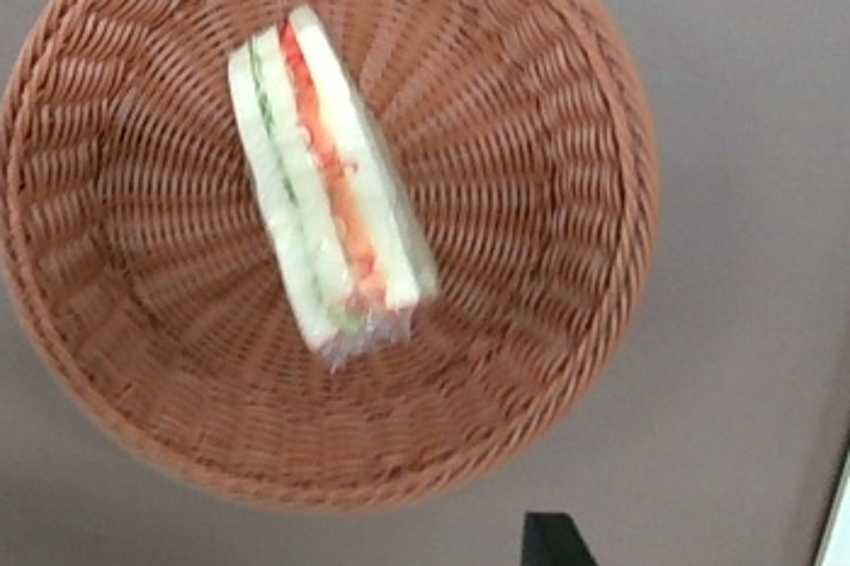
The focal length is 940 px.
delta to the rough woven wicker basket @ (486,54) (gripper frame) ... 8.9 centimeters right / 8.4 centimeters up / 28.7 centimeters forward.
